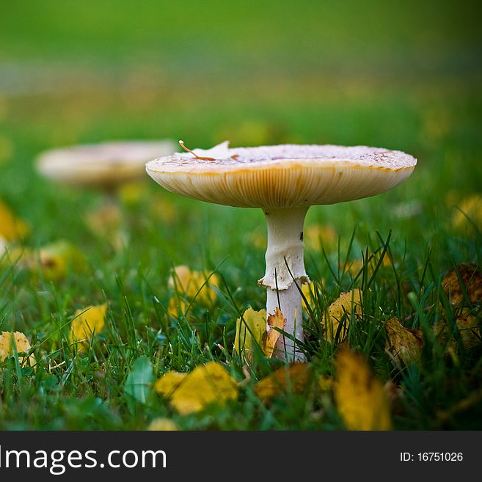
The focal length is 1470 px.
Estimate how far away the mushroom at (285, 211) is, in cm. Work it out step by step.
Edges: (145, 165), (416, 165)
Physical size ≈ 14.1 cm
Size in pixels = 416 − 145 = 271 px
Depth = focal length × physical size / size in pixels = 1470 × 14.1 / 271 = 76.5 cm
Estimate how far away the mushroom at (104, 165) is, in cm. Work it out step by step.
Edges: (34, 165), (176, 150)
Physical size ≈ 11.1 cm
Size in pixels = √((176 − 34)² + (165 − 150)²) = 143 px
Depth = focal length × physical size / size in pixels = 1470 × 11.1 / 143 = 114.1 cm
